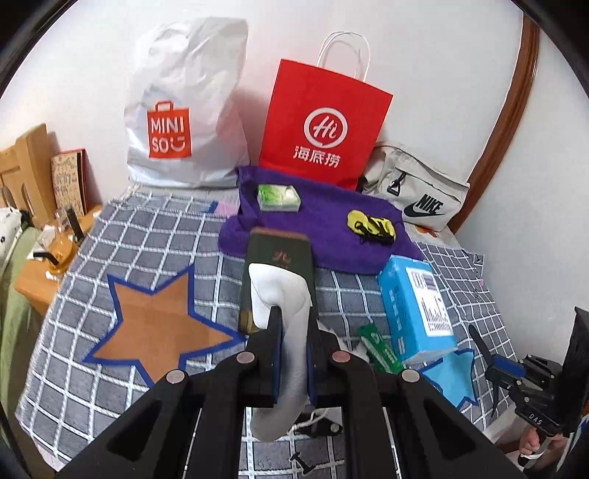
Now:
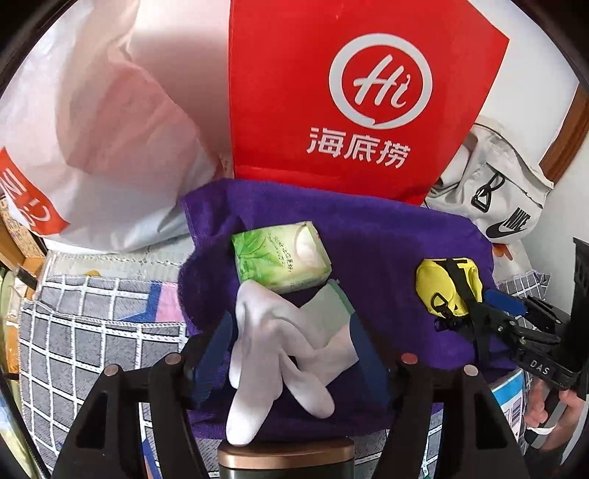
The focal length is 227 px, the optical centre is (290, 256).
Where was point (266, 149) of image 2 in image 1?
[275, 154]
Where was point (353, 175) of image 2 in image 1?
[313, 170]
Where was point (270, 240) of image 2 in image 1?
[274, 188]
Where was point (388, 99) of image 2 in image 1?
[327, 134]
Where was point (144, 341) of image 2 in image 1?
[205, 221]
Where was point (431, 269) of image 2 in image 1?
[354, 213]
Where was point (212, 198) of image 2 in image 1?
[249, 171]
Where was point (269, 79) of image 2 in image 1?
[282, 124]
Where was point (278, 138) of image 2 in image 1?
[281, 150]
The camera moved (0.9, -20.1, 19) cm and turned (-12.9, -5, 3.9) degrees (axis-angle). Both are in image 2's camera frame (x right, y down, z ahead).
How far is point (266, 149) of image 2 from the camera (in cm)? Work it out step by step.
Match in image 1: (275, 154)
Lens distortion: too large to triangulate
Depth ≈ 18.2 cm
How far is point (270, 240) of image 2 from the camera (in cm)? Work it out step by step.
Match in image 1: (274, 188)
Lens distortion: small
Corrected for the turn = (274, 188) rotated by (12.9, 5, -3.9) degrees = (286, 128)
Disparity in y = 128 − 240 = -112 px
Pixels from centre = 128 − 256 = -128 px
Depth = (focal length × move down − pixels from centre × move ahead) ÷ disparity = (227 × (-20.1) − (-128) × 19) ÷ (-112) = (-4562.7 − (-2432)) ÷ (-112) = -2130.7 ÷ (-112) = 19.0 cm
